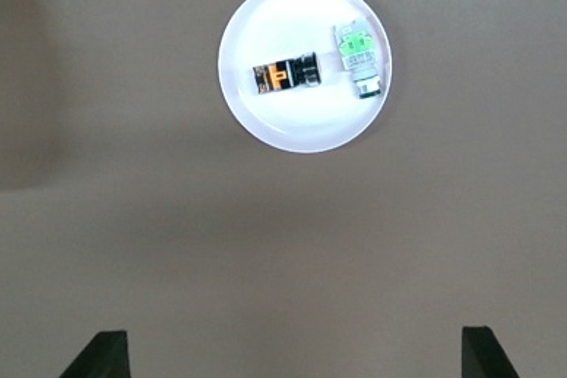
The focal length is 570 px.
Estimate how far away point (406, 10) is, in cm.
59.9
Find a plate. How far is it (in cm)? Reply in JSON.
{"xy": [288, 21], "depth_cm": 60.3}
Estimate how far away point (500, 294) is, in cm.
64.5
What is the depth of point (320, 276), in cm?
65.5
